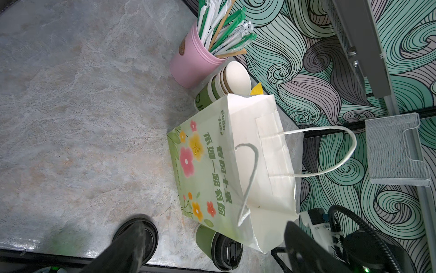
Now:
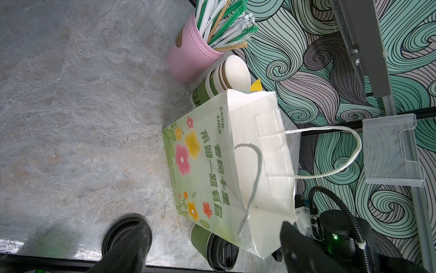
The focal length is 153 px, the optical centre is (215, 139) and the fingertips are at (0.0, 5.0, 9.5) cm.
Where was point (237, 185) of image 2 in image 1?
[238, 183]
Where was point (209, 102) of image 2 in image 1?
[210, 106]
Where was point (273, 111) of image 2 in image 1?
[273, 113]
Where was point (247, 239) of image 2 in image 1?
[249, 235]
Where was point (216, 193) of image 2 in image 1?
[219, 192]
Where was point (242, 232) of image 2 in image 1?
[244, 229]
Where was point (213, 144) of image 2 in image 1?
[216, 145]
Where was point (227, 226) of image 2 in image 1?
[230, 223]
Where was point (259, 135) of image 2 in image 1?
[260, 136]
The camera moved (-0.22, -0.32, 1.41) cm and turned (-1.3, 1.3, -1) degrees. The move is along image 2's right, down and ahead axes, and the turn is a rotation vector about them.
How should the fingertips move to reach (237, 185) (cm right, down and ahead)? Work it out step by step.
Match in image 1: (238, 183)
Lens distortion: small
Without the rotation = (238, 183) rotated by (1.3, -1.3, 1) degrees = (234, 179)
Disparity in y = 179 − 185 = -6 px, too small to triangulate
Estimated depth ≈ 19.1 cm
Right of the camera ≈ 2.7 cm
Down from the camera ≈ 5.3 cm
From the fingertips = (right, down, depth) − fingertips = (2.7, 5.3, 19.1) − (0.0, 5.0, 9.5) = (2.7, 0.3, 9.6) cm
If I closed now, would that point be between the fingertips? no
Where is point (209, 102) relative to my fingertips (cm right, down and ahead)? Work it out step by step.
Match in image 1: (210, 106)
Lens distortion: small
Without the rotation = (210, 106) rotated by (1.3, -1.3, 1) degrees = (207, 102)
Disparity in x = 207 − 209 = -2 px, too small to triangulate
Estimated depth ≈ 22.3 cm
Right of the camera ≈ -0.9 cm
Down from the camera ≈ -5.1 cm
From the fingertips = (right, down, depth) − fingertips = (-0.9, -5.1, 22.3) − (0.0, 5.0, 9.5) = (-0.9, -10.1, 12.8) cm
If I closed now, would that point be between the fingertips? no
